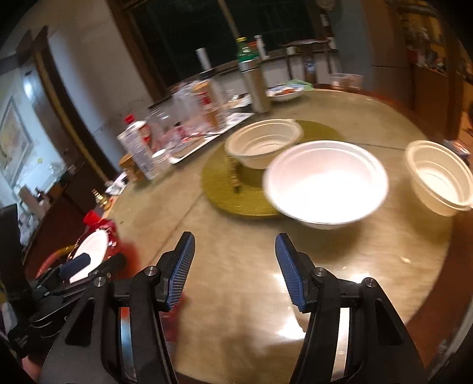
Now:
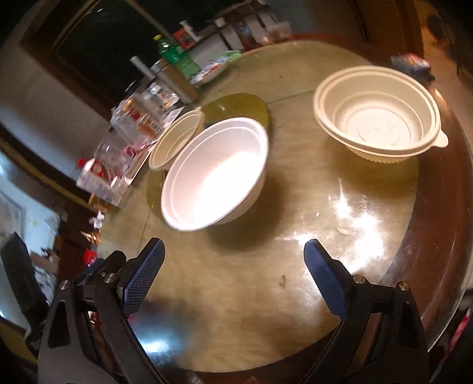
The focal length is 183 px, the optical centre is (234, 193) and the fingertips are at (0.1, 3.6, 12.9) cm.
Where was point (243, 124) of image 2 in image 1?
[354, 151]
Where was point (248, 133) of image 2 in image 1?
[357, 161]
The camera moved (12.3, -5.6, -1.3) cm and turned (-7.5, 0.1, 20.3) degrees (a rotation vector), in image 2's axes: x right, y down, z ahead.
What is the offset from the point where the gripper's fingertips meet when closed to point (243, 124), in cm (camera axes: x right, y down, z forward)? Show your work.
Match in image 1: (354, 151)
Lens distortion: too large to triangulate
Estimated depth ≈ 21.4 cm
Right of the camera ≈ 1.1 cm
Down from the camera ≈ -8.5 cm
Offset = (right, down, depth) − fingertips = (1.1, -8.5, 21.4) − (0.1, 3.6, 12.9) = (1.0, -12.1, 8.5) cm
Would closing now pinch that exact spot? no
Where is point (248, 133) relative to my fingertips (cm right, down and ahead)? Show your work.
Match in image 1: (357, 161)
Lens distortion: too large to triangulate
Estimated depth ≈ 21.2 cm
Right of the camera ≈ 1.7 cm
Down from the camera ≈ -7.3 cm
Offset = (right, down, depth) − fingertips = (1.7, -7.3, 21.2) − (0.1, 3.6, 12.9) = (1.6, -10.9, 8.3) cm
Would closing now pinch that exact spot? no
